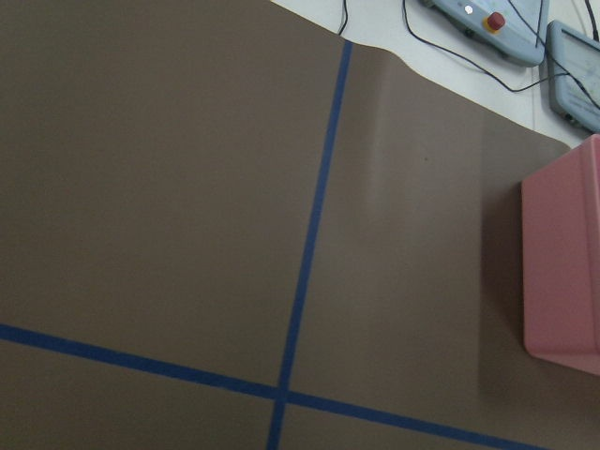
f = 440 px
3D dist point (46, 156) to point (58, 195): 3.5 centimeters.
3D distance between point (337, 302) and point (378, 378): 7.8 centimeters.
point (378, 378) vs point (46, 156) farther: Point (378, 378).
